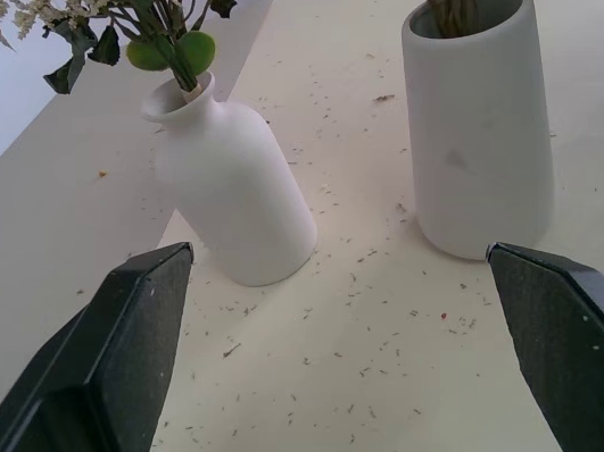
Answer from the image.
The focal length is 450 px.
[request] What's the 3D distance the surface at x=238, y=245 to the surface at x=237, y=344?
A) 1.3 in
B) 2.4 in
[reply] B
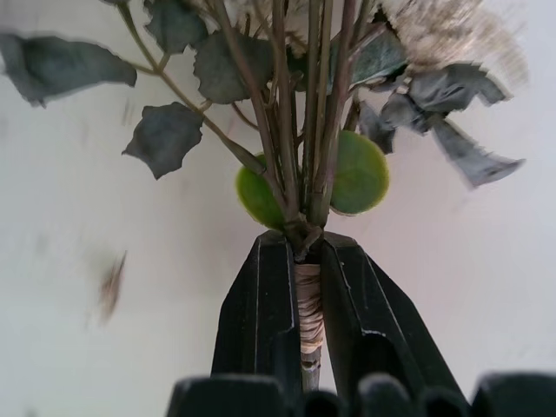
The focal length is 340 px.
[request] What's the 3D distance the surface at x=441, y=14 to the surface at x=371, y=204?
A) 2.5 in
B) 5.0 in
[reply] A
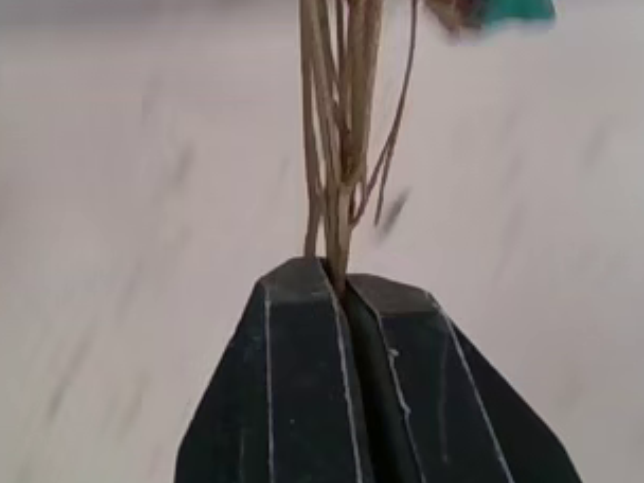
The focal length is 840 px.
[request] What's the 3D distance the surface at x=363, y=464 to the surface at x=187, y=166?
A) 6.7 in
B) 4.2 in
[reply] A
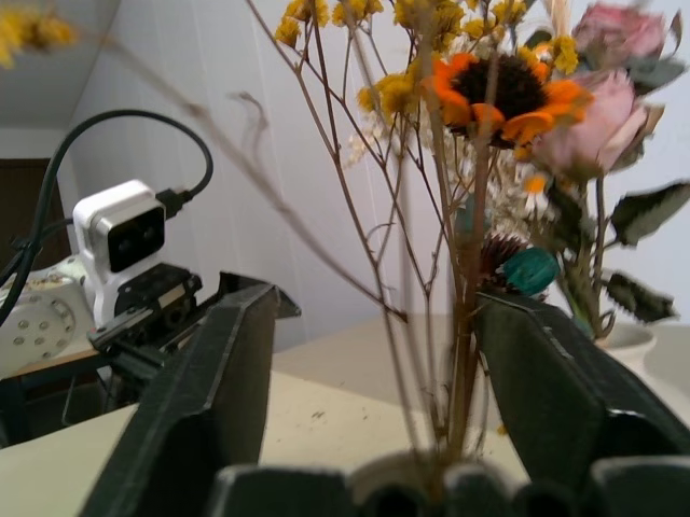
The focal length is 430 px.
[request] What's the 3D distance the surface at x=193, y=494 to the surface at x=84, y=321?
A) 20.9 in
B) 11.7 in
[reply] B
